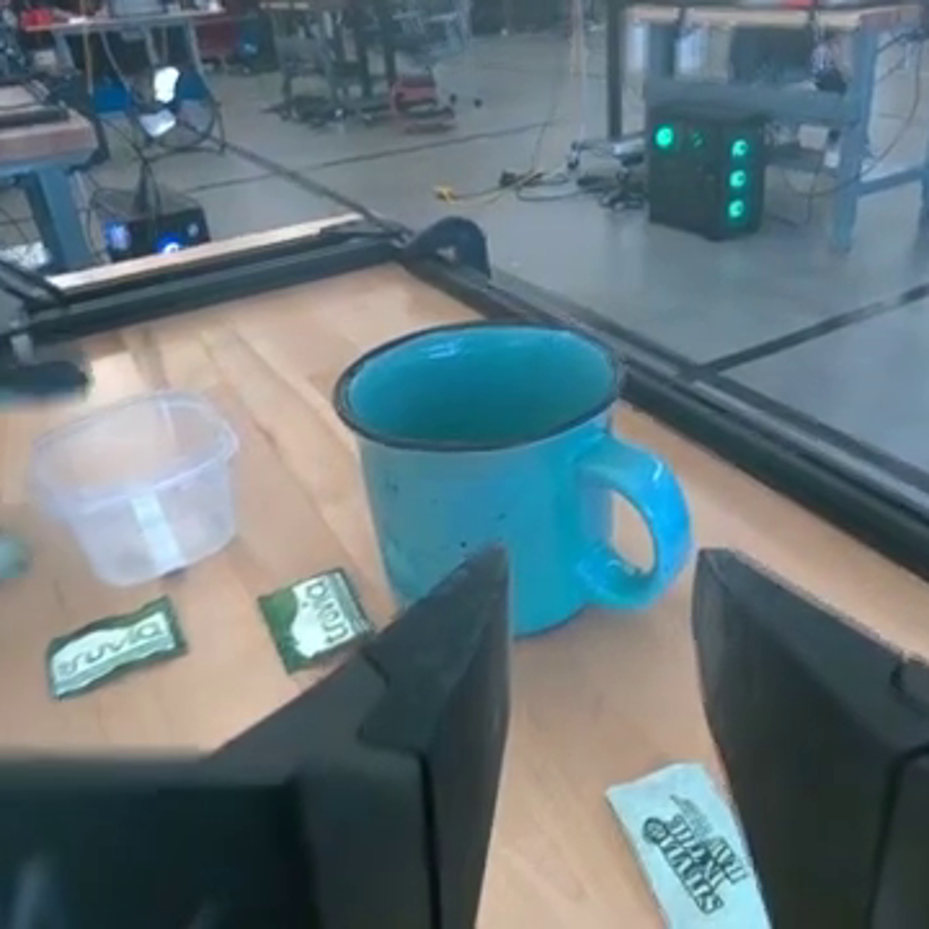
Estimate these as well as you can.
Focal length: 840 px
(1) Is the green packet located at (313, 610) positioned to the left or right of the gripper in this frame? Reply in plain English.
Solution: Relative to my fingers, the green packet located at (313, 610) is on my left.
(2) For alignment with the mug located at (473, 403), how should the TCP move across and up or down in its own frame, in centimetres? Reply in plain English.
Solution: To center the mug located at (473, 403) on the tool axis, the gripper moves 3.4 centimetres left and 5.2 centimetres down.
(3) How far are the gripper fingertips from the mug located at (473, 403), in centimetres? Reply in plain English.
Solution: The straight-line distance between the gripper tips and the mug located at (473, 403) is 27.3 centimetres.
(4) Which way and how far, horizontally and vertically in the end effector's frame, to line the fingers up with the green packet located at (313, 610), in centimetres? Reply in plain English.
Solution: The sideways and vertical offset from the gripper's axis to the green packet located at (313, 610) is 10.1 centimetres left and 12.8 centimetres down.
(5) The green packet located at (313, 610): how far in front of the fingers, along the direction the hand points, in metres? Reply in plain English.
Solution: The forward distance from the fingertips along the gripper's pointing direction to the green packet located at (313, 610) is 0.215 metres.
